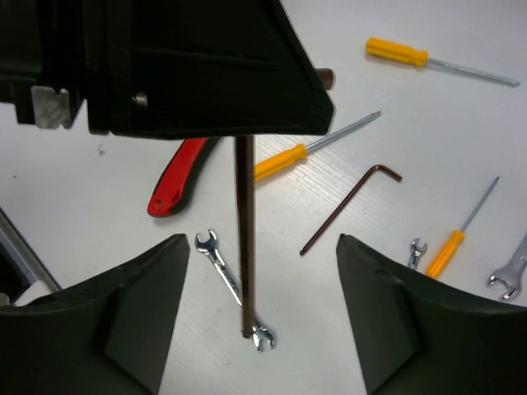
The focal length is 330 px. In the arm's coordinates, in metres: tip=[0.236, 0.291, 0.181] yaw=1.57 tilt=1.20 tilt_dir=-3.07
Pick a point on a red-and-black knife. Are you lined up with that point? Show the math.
Red-and-black knife: pixel (174, 188)
Where the gripper would land if lowered straight down: (296, 277)
Offset right in the image ≈ -0.125 m
Offset up in the image ≈ 0.092 m
Image right, in the arm's axes = (cos(yaw), sin(yaw)) = (cos(1.57), sin(1.57)) = (0.001, 1.000)
Image up, in the arm's axes = (-sin(yaw), cos(yaw)) = (-1.000, 0.001)
Move = offset right * image right + offset up * image up = -0.125 * (0.001, 1.000) + 0.092 * (-1.000, 0.001) = (-0.092, -0.125) m
New position = tip + move = (0.236, 0.291) + (-0.092, -0.125) = (0.144, 0.166) m
Length of the move = sqrt((-0.092)^2 + (-0.125)^2) = 0.155 m
Lined up (within 0.02 m)? 0.155 >= 0.02, so no
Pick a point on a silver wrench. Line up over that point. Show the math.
Silver wrench: pixel (417, 251)
Where the gripper would land if lowered straight down: (296, 277)
Offset right in the image ≈ 0.114 m
Offset up in the image ≈ 0.022 m
Image right, in the arm's axes = (cos(yaw), sin(yaw)) = (cos(1.57), sin(1.57)) = (0.001, 1.000)
Image up, in the arm's axes = (-sin(yaw), cos(yaw)) = (-1.000, 0.001)
Move = offset right * image right + offset up * image up = 0.114 * (0.001, 1.000) + 0.022 * (-1.000, 0.001) = (-0.022, 0.114) m
New position = tip + move = (0.236, 0.291) + (-0.022, 0.114) = (0.214, 0.405) m
Length of the move = sqrt((-0.022)^2 + 0.114^2) = 0.116 m
Lined up before moving (within 0.02 m)? 0.116 >= 0.02, so no
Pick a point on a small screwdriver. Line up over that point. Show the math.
Small screwdriver: pixel (445, 254)
Where the gripper would land if lowered straight down: (296, 277)
Offset right in the image ≈ 0.136 m
Offset up in the image ≈ 0.017 m
Image right, in the arm's axes = (cos(yaw), sin(yaw)) = (cos(1.57), sin(1.57)) = (0.001, 1.000)
Image up, in the arm's axes = (-sin(yaw), cos(yaw)) = (-1.000, 0.001)
Move = offset right * image right + offset up * image up = 0.136 * (0.001, 1.000) + 0.017 * (-1.000, 0.001) = (-0.017, 0.136) m
New position = tip + move = (0.236, 0.291) + (-0.017, 0.136) = (0.219, 0.427) m
Length of the move = sqrt((-0.017)^2 + 0.136^2) = 0.137 m
Lined up before moving (within 0.02 m)? 0.137 >= 0.02, so no
